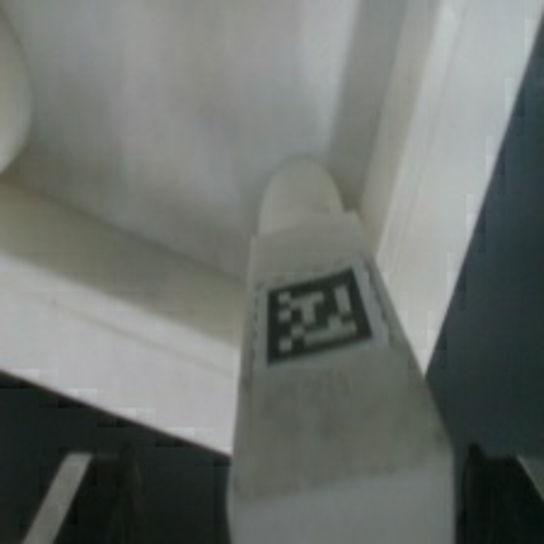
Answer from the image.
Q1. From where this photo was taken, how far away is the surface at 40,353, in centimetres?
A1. roughly 12.9 cm

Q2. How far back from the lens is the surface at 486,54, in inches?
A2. roughly 4.1 in

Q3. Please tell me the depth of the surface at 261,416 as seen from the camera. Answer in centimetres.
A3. roughly 6.3 cm

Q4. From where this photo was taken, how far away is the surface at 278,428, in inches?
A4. roughly 2.4 in

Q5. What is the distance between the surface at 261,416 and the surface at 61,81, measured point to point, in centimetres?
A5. roughly 10.9 cm

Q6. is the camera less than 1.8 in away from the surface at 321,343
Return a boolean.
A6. false

